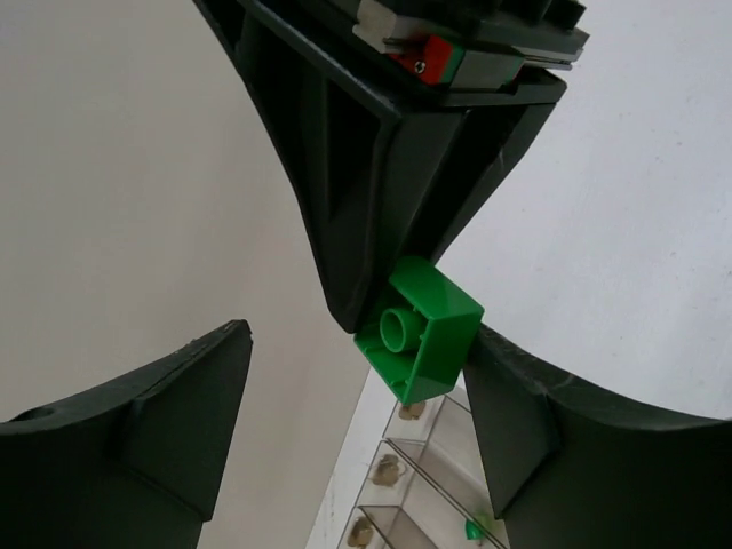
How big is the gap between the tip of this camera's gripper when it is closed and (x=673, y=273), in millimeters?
335

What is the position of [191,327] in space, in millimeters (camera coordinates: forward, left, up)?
(482, 192, -51)

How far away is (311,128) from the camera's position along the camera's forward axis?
0.122m

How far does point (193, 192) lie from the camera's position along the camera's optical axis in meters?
0.455

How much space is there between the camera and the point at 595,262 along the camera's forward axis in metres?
0.420

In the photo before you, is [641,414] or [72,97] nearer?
[641,414]

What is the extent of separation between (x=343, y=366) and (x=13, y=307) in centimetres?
36.5

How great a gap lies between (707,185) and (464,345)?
1.184 ft

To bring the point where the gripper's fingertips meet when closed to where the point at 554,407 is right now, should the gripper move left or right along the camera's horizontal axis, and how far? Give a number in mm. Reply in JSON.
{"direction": "right", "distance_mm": 38}

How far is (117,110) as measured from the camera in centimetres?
40.4

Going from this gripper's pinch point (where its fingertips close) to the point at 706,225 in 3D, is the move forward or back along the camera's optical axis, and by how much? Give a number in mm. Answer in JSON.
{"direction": "forward", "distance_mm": 207}

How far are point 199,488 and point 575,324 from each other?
1.276ft

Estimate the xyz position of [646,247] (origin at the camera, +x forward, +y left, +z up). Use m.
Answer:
(0.387, -0.242, 0.029)

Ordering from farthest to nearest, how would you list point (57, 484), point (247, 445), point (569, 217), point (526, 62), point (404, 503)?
point (247, 445) → point (404, 503) → point (569, 217) → point (526, 62) → point (57, 484)

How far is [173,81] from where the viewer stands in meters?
0.425

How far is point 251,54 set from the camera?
0.382 ft

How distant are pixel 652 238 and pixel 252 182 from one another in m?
0.394

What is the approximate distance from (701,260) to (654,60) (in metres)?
0.216

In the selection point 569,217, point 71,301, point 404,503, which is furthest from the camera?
point 404,503

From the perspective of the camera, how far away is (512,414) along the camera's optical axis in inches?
3.77

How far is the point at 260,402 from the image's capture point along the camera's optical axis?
1.792ft

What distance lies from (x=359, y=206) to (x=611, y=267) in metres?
0.366

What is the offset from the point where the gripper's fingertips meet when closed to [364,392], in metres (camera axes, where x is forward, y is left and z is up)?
(0.478, 0.001, -0.141)

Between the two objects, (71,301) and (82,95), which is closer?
(82,95)

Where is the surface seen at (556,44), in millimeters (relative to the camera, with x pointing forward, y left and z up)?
(104, -44, 56)

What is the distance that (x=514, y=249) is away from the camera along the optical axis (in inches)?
19.65
